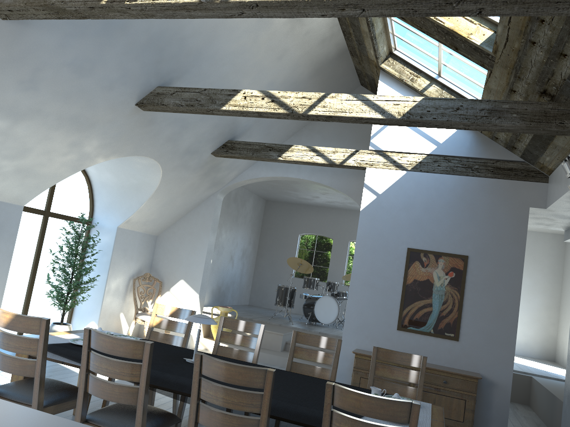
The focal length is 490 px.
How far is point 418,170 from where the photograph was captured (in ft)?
21.2

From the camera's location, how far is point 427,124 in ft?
15.2

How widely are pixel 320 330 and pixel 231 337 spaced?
5.35 meters

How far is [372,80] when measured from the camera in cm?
755

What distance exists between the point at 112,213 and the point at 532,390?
7347mm

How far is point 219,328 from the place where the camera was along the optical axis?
4784 mm

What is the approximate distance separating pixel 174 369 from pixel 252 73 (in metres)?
4.05

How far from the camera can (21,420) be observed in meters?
1.68

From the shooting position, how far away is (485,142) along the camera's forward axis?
6.26 meters

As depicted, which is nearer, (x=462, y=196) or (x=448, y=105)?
(x=448, y=105)

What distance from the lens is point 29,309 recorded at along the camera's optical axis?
6.93 metres

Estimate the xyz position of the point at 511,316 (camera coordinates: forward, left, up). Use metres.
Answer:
(5.86, -2.69, -1.22)

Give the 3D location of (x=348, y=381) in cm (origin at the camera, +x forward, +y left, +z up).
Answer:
(627, -81, -214)

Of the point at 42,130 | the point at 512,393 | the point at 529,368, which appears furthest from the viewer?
the point at 529,368

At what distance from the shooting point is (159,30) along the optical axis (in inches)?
189

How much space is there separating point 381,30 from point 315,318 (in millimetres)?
6375

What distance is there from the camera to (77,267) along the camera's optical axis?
6941 mm

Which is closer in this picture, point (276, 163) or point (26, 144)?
point (26, 144)

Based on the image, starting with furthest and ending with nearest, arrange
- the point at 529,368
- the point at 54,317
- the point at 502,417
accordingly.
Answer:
the point at 529,368
the point at 54,317
the point at 502,417

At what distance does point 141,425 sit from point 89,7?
9.02 feet

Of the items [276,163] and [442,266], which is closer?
[442,266]

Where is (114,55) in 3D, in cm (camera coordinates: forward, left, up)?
(476, 164, 153)

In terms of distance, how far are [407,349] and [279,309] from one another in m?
7.42
